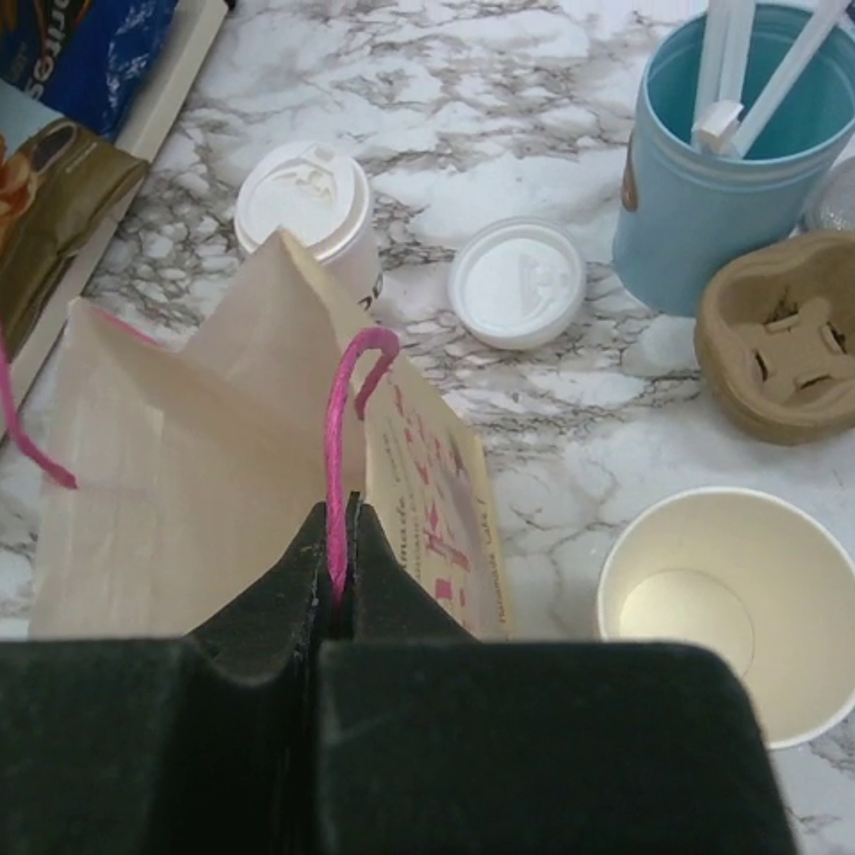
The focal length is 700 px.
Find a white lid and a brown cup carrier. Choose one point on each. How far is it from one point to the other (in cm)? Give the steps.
White lid: pixel (519, 275), depth: about 48.4 cm
Brown cup carrier: pixel (820, 325), depth: about 41.1 cm
Offset in the image plane: about 17.1 cm
Depth offset = 48.4 - 41.1 = 7.3 cm
Distance = sqrt(offset in the image plane^2 + depth offset^2) = sqrt(17.1^2 + 7.3^2) = 18.6 cm
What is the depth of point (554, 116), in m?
0.55
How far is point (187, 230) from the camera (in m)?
0.59
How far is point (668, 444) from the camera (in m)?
0.45
